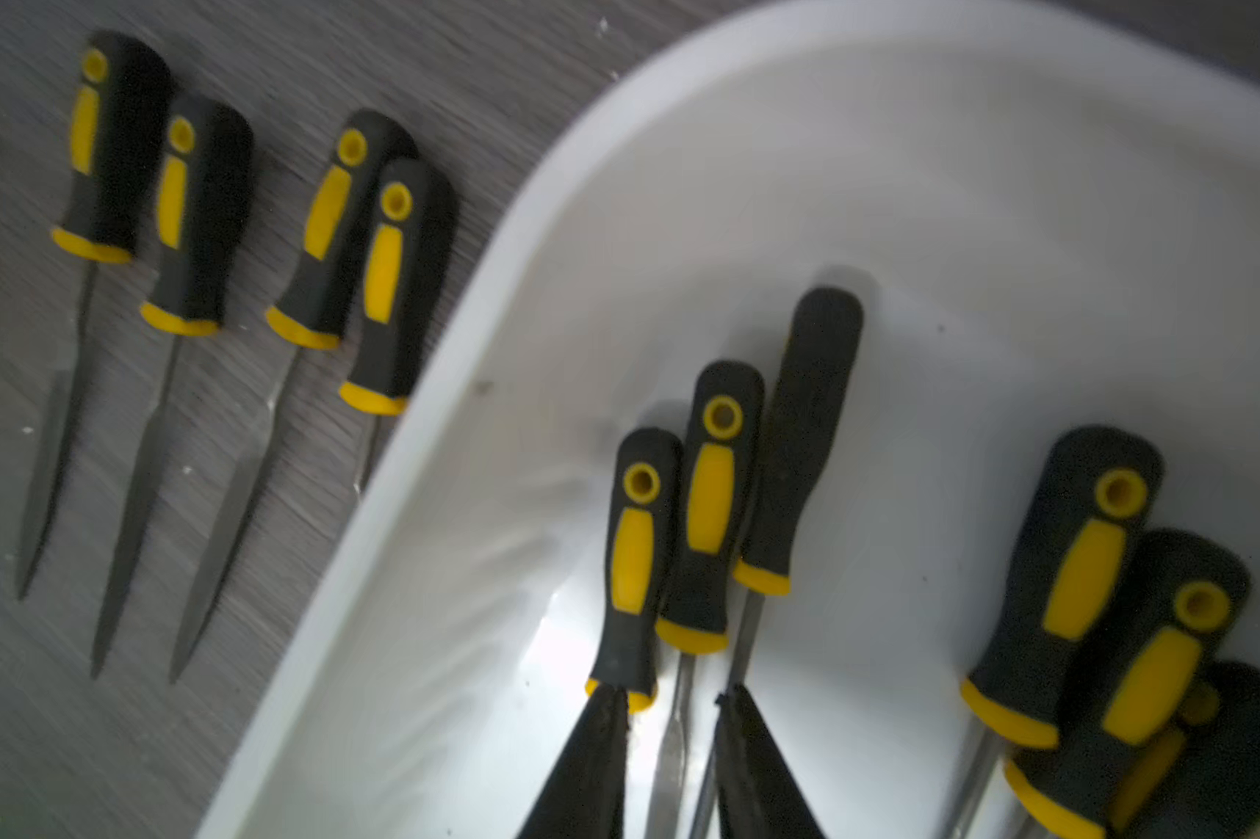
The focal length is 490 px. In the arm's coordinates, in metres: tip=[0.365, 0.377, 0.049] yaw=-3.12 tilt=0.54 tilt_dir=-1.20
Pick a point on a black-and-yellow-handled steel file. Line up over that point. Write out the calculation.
Black-and-yellow-handled steel file: at (1183, 592)
Going straight down, the gripper lands at: (701, 658)
Error right in the image ≈ 0.090 m
Error up in the image ≈ 0.024 m
Image right, in the arm's axes = (cos(yaw), sin(yaw)) = (cos(-3.12), sin(-3.12)) = (-1.000, -0.022)
Image up, in the arm's axes = (-sin(yaw), cos(yaw)) = (0.022, -1.000)
Move = error right * image right + error up * image up = 0.090 * (-1.000, -0.022) + 0.024 * (0.022, -1.000) = (-0.089, -0.026) m
Goal = tip + move = (0.365, 0.377) + (-0.089, -0.026) = (0.276, 0.351) m
Length of the move = sqrt((-0.089)^2 + (-0.026)^2) = 0.093 m
Already lined up (within 0.02 m)? 0.093 >= 0.02, so no
